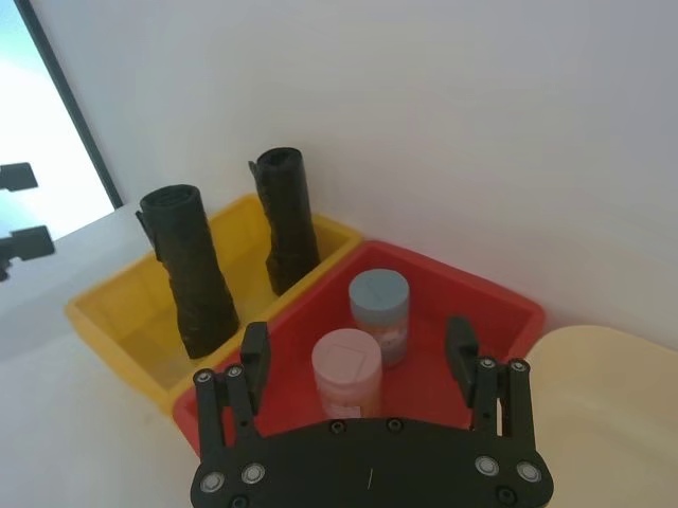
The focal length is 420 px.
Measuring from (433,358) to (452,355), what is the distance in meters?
0.230

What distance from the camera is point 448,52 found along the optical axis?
10.99 inches

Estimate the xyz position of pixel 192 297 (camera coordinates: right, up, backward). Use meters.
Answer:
(-0.132, -0.039, -0.368)

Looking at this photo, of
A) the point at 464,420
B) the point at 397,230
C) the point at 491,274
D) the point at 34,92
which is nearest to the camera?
the point at 464,420

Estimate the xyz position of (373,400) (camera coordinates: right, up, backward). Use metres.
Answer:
(0.023, -0.106, -0.299)

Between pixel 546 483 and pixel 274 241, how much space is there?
344 millimetres

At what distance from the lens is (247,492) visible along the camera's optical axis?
0.320 ft

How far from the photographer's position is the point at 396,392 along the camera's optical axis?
0.359 metres

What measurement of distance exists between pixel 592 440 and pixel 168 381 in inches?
14.24

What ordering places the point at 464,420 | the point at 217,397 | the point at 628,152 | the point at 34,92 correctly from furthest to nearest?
the point at 34,92
the point at 464,420
the point at 628,152
the point at 217,397

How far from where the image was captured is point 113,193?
82.9 cm

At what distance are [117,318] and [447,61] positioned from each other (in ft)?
1.298

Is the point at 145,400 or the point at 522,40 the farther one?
the point at 145,400

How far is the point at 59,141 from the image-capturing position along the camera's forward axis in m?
0.716

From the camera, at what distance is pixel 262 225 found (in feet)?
1.777

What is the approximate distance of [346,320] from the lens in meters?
0.420

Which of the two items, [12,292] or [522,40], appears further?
[12,292]

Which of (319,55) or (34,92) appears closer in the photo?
(319,55)

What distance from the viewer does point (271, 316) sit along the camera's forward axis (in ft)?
1.150

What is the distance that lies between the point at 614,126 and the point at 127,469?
1.405 ft

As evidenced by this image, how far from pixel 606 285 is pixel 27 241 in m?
0.388

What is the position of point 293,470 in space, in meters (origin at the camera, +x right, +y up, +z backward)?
(-0.012, -0.054, -0.103)

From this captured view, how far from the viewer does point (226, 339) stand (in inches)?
16.03
